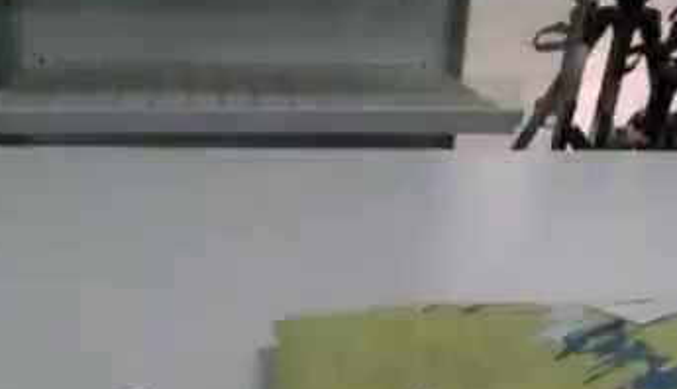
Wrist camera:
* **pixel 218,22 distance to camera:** 132.0 cm.
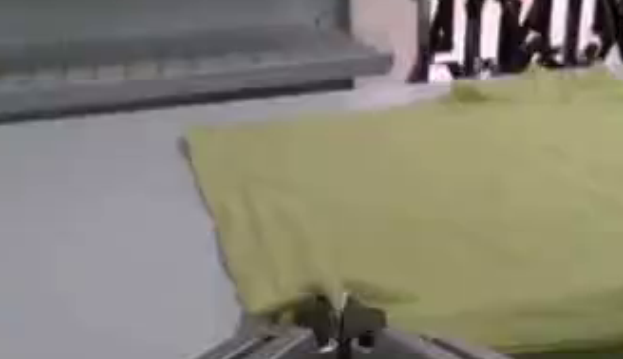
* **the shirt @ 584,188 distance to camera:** 43.2 cm.
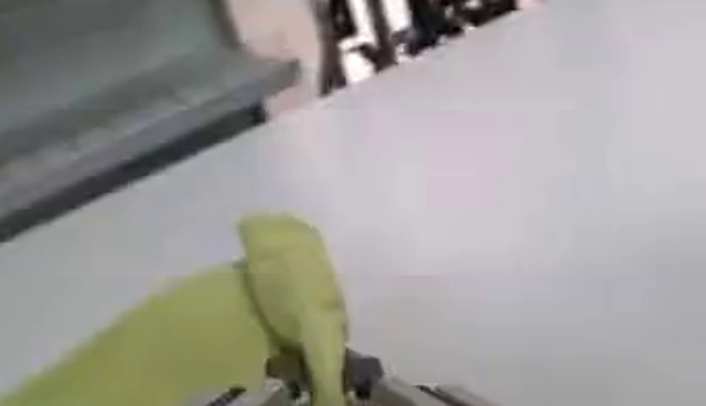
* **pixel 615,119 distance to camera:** 42.0 cm.
